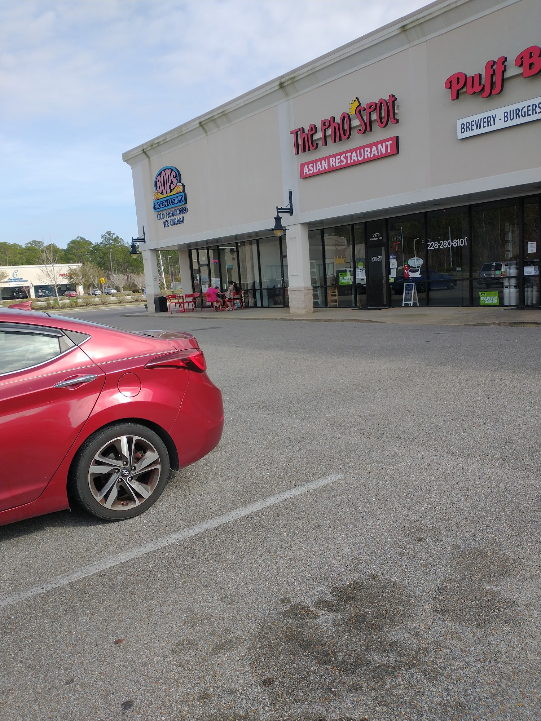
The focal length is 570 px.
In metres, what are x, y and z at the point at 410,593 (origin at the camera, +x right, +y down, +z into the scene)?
(0.72, 1.20, 2.92)

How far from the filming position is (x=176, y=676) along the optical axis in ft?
8.03

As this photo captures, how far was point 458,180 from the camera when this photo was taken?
52.3 ft

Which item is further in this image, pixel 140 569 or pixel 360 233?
pixel 360 233

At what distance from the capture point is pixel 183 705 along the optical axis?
7.49 ft

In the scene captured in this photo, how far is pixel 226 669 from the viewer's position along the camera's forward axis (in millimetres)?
2469

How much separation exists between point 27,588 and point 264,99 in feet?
69.4

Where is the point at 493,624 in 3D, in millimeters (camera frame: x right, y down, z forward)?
(1041, 1235, 2648)

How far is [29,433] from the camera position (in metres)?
3.56

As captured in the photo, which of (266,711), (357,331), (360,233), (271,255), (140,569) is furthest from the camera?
(271,255)

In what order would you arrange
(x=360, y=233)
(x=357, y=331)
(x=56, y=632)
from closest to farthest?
(x=56, y=632), (x=357, y=331), (x=360, y=233)

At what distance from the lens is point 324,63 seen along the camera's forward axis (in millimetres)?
18688

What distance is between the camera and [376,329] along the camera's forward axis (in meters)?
14.8

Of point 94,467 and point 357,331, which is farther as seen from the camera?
point 357,331

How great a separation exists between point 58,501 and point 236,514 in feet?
3.92

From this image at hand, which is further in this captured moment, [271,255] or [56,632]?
[271,255]

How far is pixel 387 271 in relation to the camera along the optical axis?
21047 millimetres

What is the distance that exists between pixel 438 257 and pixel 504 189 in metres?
4.16

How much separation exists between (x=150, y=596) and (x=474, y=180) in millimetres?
15278

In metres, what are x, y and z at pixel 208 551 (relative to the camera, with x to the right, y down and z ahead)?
(-0.38, 1.18, 3.51)

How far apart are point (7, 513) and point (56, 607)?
2.68ft

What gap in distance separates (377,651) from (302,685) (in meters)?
0.39

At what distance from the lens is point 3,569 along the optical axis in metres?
3.44
